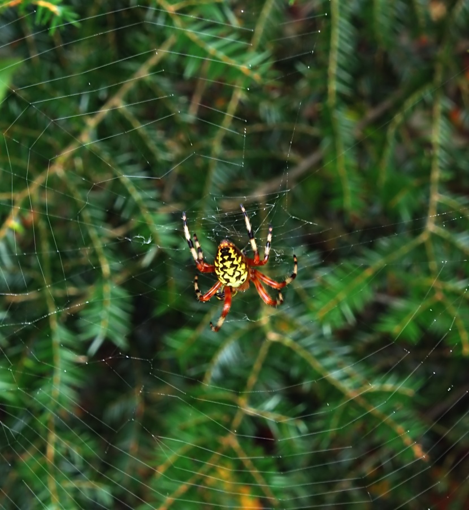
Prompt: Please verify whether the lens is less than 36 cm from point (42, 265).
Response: Yes

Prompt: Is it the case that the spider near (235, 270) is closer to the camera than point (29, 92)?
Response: No

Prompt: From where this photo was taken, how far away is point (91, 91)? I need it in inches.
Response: That's 7.4 in.

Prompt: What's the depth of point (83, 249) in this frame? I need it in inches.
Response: Depth: 7.6 in.

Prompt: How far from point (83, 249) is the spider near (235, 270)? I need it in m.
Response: It comes to 0.053 m.

